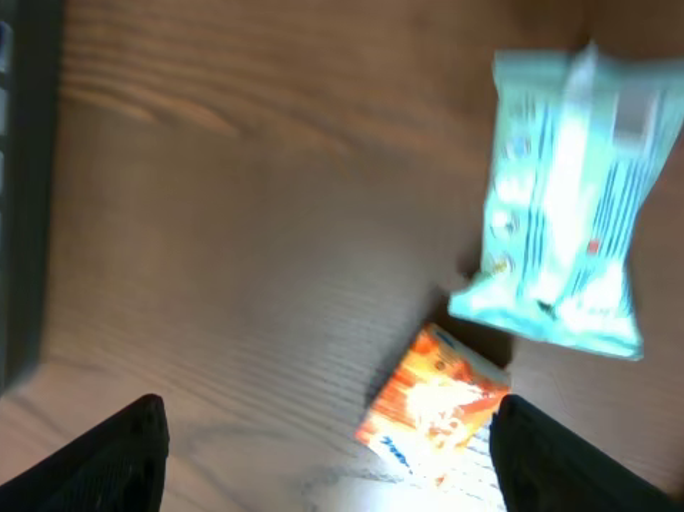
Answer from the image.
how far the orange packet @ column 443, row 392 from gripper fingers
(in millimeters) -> 150 mm
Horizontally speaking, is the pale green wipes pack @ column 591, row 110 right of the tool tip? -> yes
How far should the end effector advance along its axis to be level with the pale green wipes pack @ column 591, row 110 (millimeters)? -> 139 mm
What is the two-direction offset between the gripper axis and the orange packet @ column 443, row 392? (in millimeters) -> right by 58 mm and down by 89 mm
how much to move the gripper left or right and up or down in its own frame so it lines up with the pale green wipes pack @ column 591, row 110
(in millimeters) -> right by 116 mm and up by 41 mm
